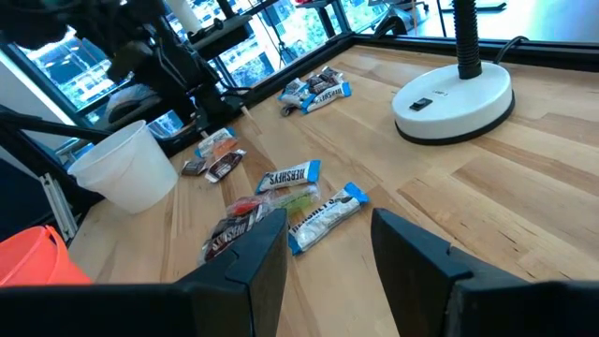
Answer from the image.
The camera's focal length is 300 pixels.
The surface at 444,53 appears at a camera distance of 49.1 cm.
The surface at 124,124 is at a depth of 109.5 cm.
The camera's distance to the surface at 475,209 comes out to 24.5 cm.
